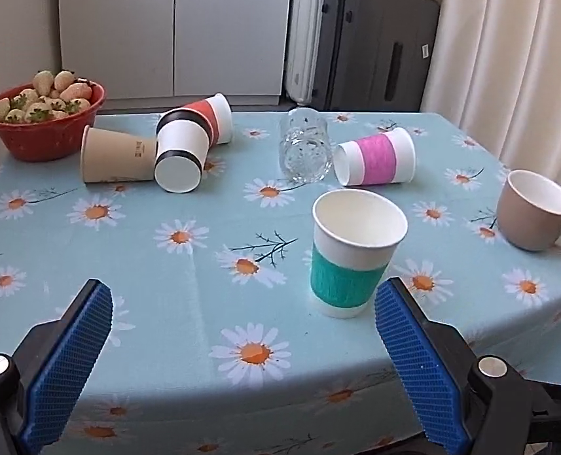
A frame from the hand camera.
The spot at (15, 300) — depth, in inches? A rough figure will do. ~12 inches
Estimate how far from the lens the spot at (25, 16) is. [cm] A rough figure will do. ~105 centimetres
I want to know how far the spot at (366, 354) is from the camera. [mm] ~313 millimetres
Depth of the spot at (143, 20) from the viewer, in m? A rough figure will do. ~1.47 metres
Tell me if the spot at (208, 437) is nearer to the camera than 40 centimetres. yes
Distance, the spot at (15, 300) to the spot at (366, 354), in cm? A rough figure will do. ~30 centimetres
